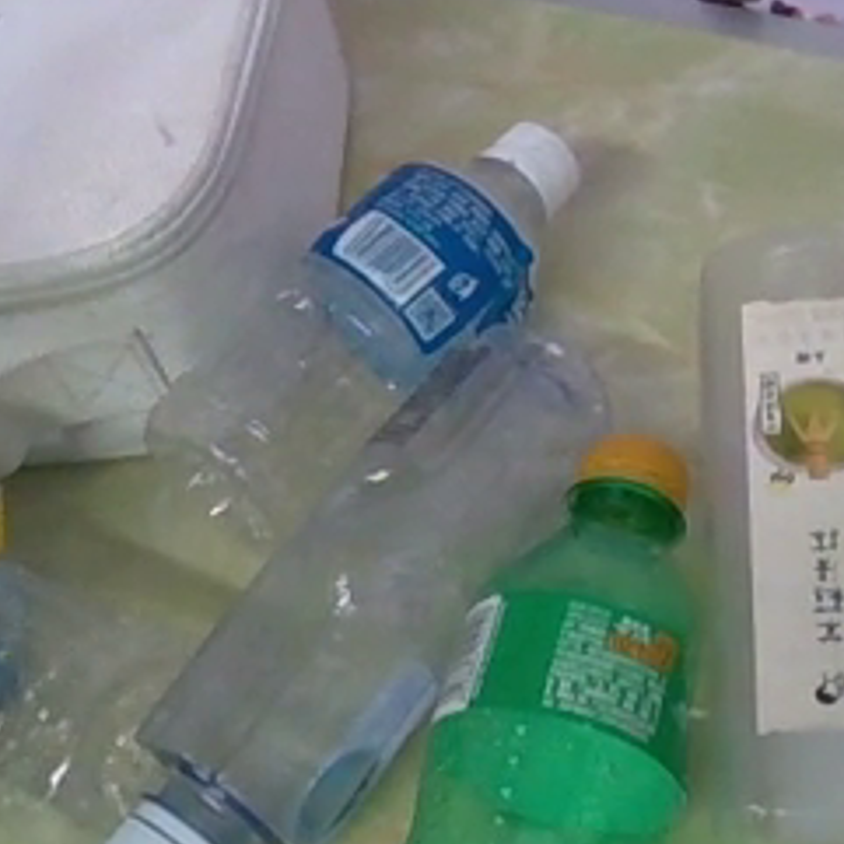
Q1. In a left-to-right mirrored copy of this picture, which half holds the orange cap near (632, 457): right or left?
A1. Left.

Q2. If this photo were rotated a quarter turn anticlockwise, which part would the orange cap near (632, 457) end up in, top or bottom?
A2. Top.

